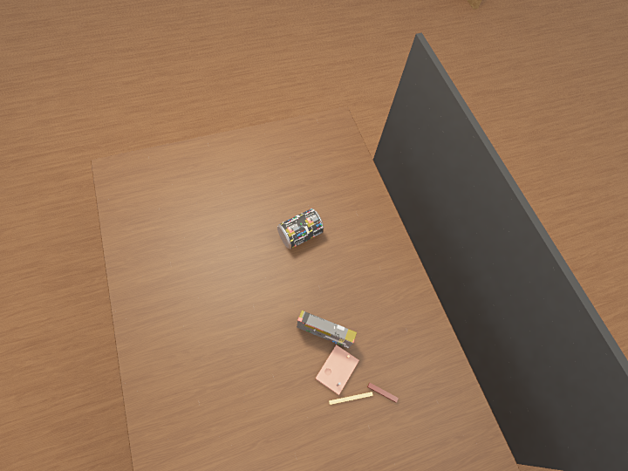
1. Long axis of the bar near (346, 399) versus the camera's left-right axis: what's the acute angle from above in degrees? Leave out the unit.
11
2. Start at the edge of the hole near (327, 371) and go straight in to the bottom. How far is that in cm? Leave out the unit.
0.6
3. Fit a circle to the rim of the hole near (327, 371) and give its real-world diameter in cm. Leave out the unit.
1.6
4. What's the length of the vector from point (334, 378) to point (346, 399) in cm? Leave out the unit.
5.3
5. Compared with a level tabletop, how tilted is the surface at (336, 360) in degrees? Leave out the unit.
0
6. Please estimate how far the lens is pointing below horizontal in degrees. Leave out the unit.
64
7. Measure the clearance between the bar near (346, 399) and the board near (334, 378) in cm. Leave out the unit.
0.8
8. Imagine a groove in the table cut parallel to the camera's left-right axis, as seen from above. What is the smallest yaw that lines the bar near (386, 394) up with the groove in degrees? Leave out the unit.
27
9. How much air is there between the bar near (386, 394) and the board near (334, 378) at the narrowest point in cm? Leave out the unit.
4.7
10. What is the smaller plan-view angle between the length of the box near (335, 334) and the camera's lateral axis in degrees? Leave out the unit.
21
